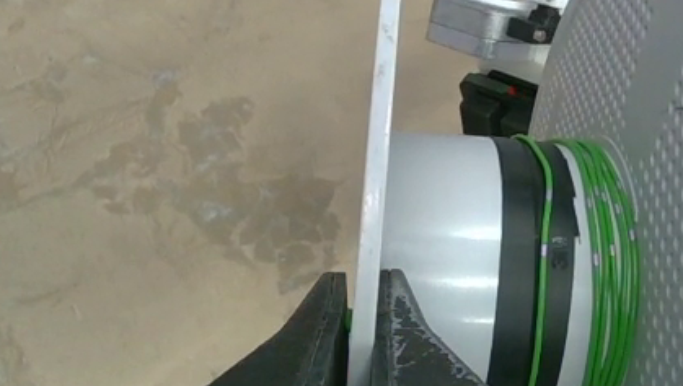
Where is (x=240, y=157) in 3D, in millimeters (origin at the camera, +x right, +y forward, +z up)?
(-70, 501, 26)

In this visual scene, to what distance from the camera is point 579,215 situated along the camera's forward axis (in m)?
0.160

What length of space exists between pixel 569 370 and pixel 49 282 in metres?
0.355

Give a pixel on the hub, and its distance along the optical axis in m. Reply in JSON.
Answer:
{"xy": [444, 250], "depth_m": 0.157}

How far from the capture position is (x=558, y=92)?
218 millimetres

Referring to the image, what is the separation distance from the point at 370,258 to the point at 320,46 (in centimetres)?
46.0

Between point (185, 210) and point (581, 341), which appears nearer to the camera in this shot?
point (581, 341)

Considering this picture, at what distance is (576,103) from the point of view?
0.202 meters

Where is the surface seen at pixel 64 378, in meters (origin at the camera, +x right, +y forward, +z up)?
(-0.158, 0.420, -0.106)

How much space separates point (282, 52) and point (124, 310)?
221mm

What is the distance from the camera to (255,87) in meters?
0.522

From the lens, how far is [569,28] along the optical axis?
21.6 centimetres

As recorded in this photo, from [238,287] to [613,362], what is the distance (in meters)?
0.343

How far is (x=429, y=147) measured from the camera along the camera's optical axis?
171mm

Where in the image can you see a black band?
(514, 258)

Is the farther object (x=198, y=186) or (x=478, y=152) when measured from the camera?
(x=198, y=186)

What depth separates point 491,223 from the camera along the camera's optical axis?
15.9 cm

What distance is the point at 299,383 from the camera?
0.088 metres
